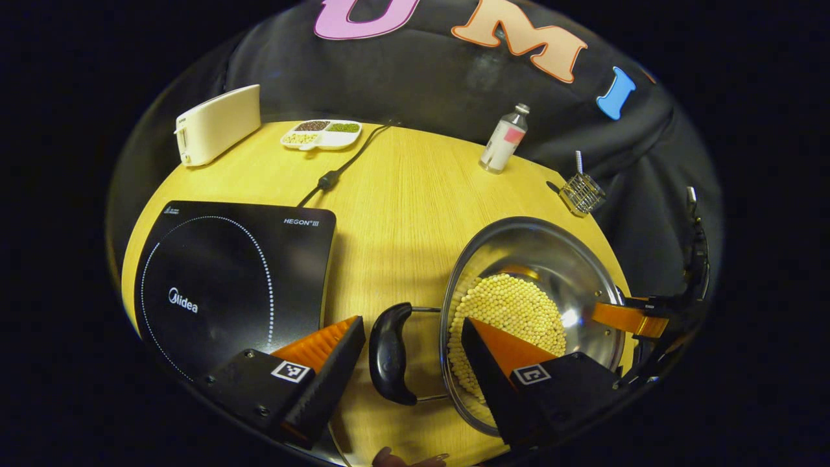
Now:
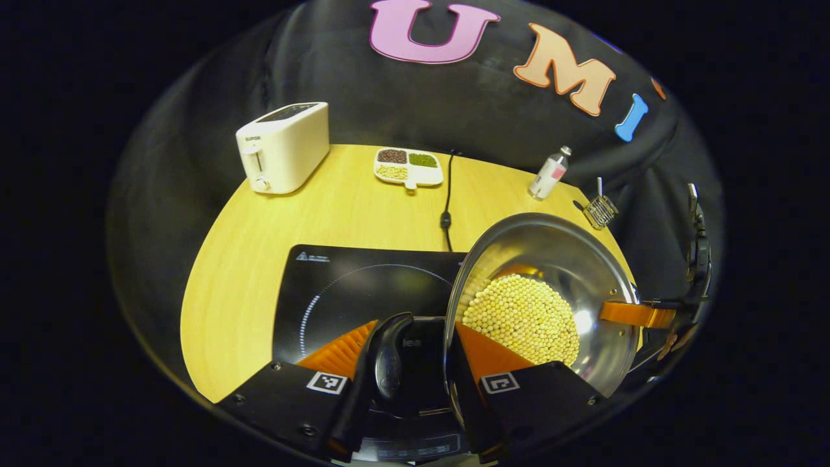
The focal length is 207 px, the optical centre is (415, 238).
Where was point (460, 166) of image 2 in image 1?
[392, 134]
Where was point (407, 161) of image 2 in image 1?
[324, 128]
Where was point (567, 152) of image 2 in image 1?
[524, 109]
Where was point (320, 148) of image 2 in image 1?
[244, 125]
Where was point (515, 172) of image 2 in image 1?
[466, 143]
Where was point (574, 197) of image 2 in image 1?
[547, 178]
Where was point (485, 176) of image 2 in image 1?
[420, 144]
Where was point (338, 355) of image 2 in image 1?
on the gripper
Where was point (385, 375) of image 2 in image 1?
on the gripper
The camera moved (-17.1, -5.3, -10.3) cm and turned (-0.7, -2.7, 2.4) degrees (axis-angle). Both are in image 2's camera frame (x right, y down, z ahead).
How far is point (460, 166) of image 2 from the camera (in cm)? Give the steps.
In image 1: (392, 134)
Lens distortion: too large to triangulate
Estimated depth ≈ 53.3 cm
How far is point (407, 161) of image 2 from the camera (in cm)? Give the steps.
In image 1: (324, 128)
Lens distortion: too large to triangulate
Estimated depth ≈ 46.8 cm
